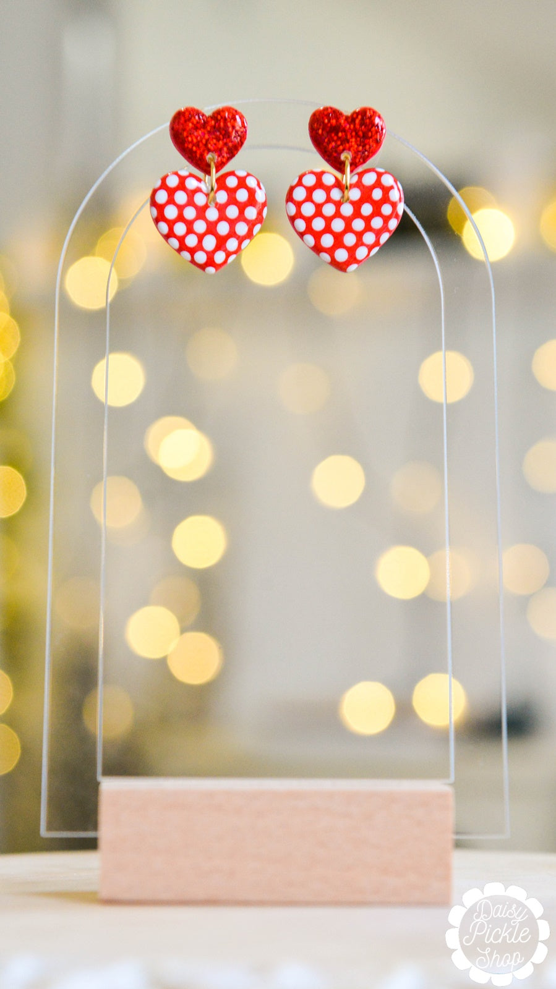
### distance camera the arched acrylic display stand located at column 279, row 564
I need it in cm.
35.4 cm.

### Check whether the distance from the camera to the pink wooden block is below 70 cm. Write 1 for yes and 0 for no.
1

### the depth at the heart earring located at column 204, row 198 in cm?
30.5 cm.

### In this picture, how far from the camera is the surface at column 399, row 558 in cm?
35.3 cm.

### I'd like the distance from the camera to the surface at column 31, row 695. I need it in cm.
35.2 cm.

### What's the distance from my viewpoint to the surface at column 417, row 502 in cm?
35.4 cm.

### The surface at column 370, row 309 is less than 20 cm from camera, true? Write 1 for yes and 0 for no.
0

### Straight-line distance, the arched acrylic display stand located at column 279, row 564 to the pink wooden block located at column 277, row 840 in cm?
9.9 cm.

